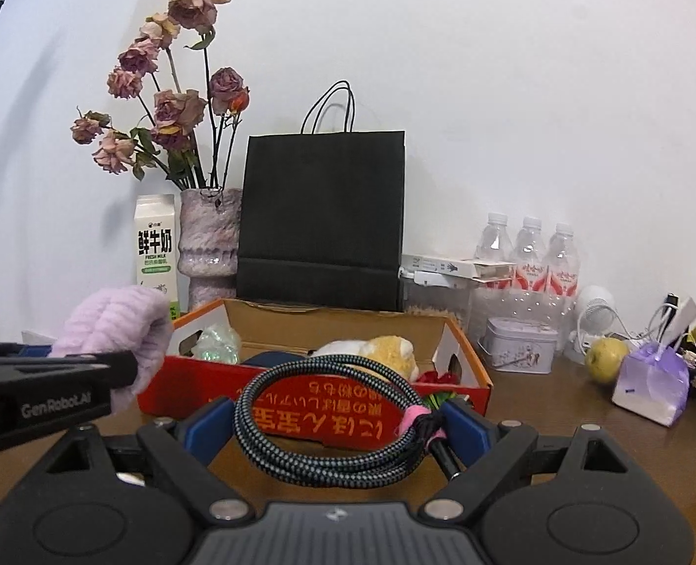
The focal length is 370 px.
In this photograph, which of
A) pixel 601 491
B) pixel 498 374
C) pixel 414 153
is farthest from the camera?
pixel 414 153

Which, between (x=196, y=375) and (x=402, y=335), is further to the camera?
(x=402, y=335)

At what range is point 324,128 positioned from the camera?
62.0 cm

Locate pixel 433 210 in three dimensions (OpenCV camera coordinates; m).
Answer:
(0.145, -0.125, 0.606)

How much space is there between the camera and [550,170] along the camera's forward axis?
549 mm

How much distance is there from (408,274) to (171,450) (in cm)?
47.0

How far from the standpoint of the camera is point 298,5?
0.587 m

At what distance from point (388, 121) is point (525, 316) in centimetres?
40.4

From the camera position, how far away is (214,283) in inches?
23.09

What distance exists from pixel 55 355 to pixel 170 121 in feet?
1.406

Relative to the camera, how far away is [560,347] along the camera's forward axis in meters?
0.554

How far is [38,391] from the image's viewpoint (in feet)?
0.243

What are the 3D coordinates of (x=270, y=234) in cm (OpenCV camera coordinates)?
(-11.9, -7.5, 55.3)

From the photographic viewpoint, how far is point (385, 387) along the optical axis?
0.163 metres

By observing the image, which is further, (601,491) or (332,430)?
(332,430)

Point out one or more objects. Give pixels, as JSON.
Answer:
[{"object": "coiled braided black cable", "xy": [327, 424]}]

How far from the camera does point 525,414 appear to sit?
1.170ft

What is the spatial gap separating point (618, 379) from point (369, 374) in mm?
399
